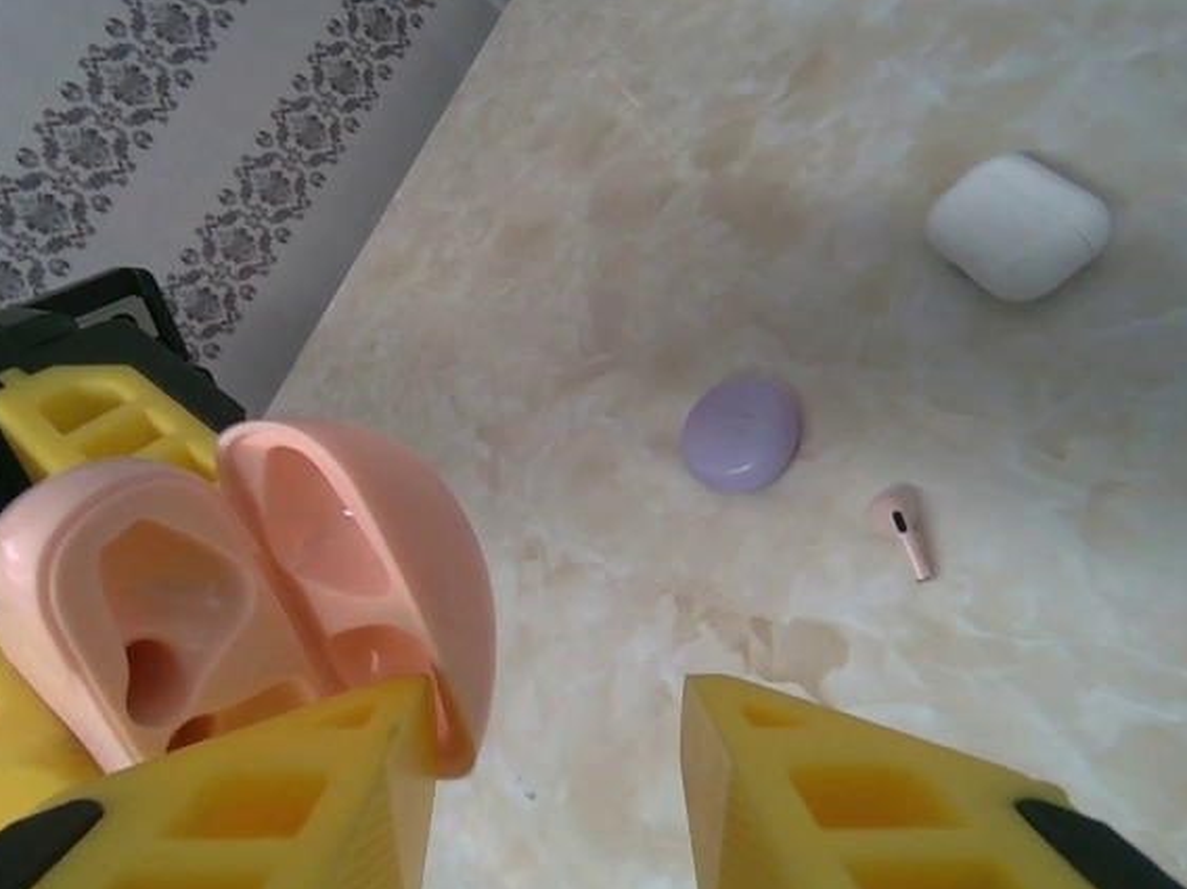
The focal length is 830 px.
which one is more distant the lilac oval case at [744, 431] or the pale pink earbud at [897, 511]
The lilac oval case

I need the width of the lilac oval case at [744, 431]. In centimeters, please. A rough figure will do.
Approx. 5 centimeters

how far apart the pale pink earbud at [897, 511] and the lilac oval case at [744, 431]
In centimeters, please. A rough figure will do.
Approx. 7 centimeters

